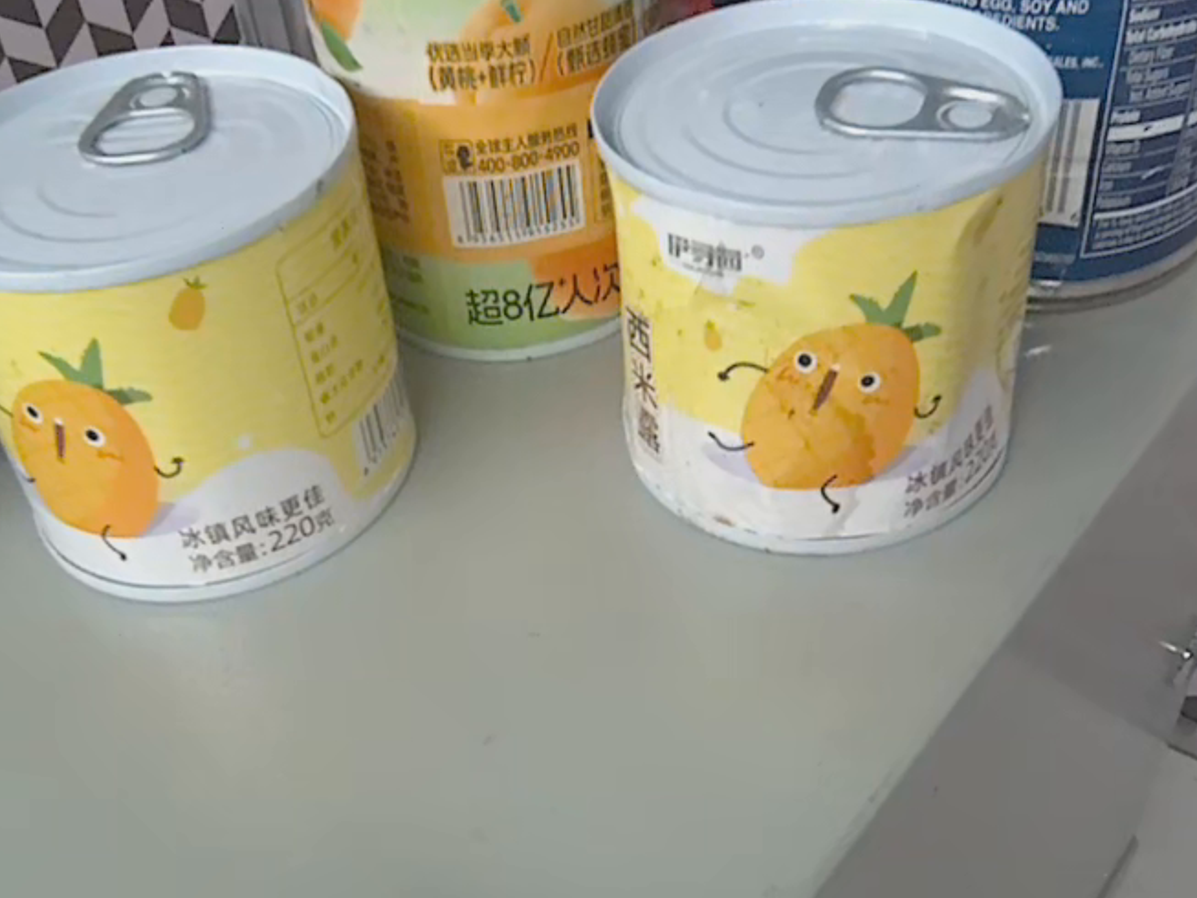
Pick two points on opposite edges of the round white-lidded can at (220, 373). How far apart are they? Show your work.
Actual span ≈ 9.9 cm
Edges: (72, 66), (312, 563)
Span in the image = √((312 - 72)² + (563 - 66)²) = 552 px
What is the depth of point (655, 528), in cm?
22.5
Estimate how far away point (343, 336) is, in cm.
20.6
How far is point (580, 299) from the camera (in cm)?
26.1
